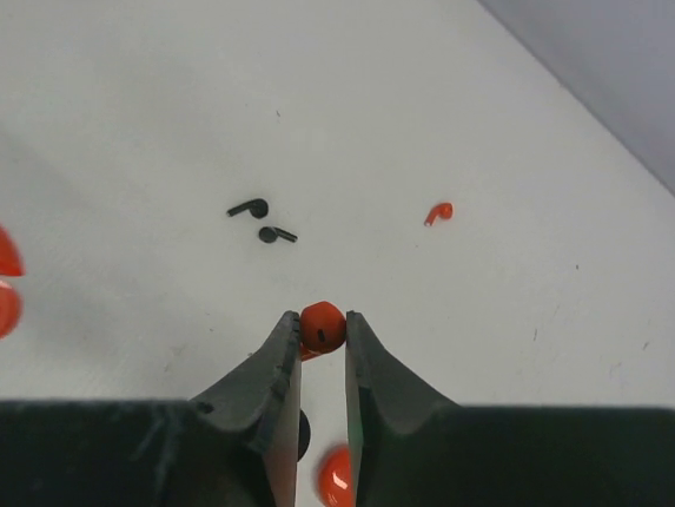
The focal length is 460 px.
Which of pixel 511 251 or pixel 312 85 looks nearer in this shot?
pixel 312 85

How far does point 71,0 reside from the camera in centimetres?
36.5

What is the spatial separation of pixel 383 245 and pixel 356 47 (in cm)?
20.1

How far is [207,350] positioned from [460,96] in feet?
1.185

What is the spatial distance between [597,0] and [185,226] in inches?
18.91

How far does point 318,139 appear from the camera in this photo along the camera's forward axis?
0.415 metres

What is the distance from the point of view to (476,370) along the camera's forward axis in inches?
16.29

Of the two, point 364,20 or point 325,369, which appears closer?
point 325,369

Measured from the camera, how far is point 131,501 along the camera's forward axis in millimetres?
29

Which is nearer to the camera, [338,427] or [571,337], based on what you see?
[338,427]

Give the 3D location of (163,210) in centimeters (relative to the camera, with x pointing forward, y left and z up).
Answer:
(35.0, 13.4, 3.3)

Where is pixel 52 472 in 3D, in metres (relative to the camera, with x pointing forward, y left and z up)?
(0.030, 0.020, -0.015)

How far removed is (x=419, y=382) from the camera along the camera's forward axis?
0.087 m

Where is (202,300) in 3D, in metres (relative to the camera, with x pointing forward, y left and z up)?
(0.344, 0.102, -0.035)

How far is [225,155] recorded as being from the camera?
14.94 inches

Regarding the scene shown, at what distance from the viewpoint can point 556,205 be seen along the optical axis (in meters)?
0.500

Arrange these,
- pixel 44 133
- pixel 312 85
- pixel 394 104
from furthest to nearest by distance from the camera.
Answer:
1. pixel 394 104
2. pixel 312 85
3. pixel 44 133

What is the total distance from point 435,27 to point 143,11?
0.295m

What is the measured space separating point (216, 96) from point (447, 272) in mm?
258

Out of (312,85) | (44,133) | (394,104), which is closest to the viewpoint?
(44,133)

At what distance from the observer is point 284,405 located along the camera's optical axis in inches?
3.10

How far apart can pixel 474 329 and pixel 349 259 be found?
136mm

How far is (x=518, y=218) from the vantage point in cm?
47.6
